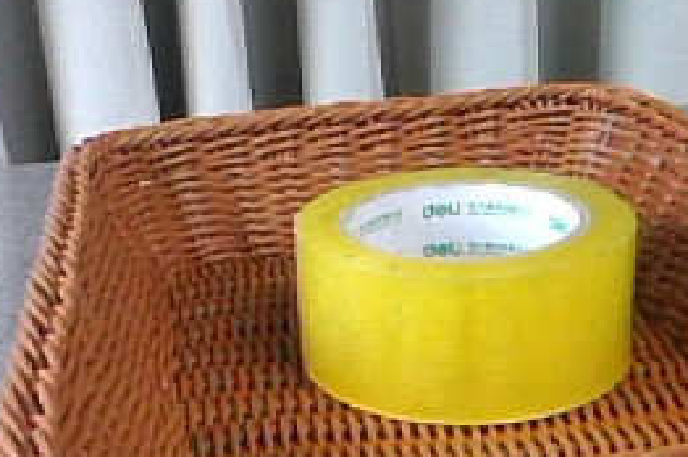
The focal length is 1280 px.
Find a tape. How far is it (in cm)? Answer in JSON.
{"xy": [466, 295], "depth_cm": 37.0}
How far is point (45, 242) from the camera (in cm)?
40.3
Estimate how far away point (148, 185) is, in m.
0.531
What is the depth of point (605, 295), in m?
0.385
